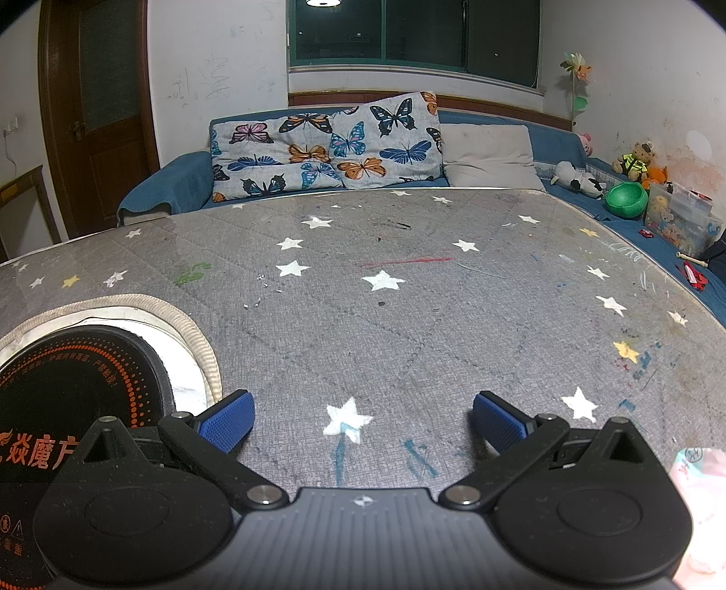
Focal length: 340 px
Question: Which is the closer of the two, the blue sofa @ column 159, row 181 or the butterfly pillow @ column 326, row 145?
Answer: I'd say the blue sofa.

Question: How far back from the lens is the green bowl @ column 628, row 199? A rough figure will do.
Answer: Its depth is about 1.2 m.

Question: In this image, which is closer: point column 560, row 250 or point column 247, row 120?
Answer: Point column 560, row 250, I think.

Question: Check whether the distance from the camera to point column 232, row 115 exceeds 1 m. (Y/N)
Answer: Y

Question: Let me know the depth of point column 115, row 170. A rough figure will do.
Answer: Roughly 1.6 m.

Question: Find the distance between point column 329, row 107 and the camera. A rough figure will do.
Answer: Its depth is about 1.4 m.

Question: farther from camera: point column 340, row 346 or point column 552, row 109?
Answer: Point column 552, row 109.

